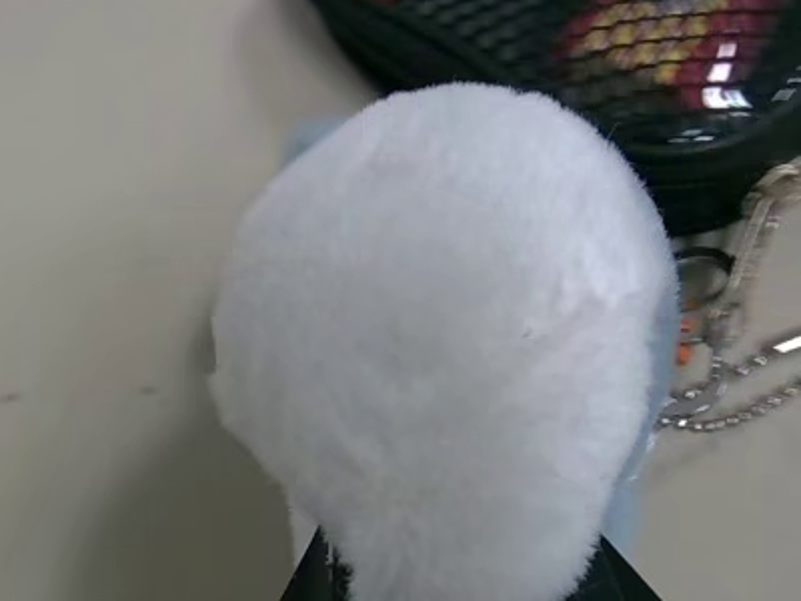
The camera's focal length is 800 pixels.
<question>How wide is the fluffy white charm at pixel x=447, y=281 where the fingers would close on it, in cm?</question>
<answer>approx. 4.1 cm</answer>
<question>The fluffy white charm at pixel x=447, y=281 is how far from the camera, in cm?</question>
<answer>approx. 6.5 cm</answer>
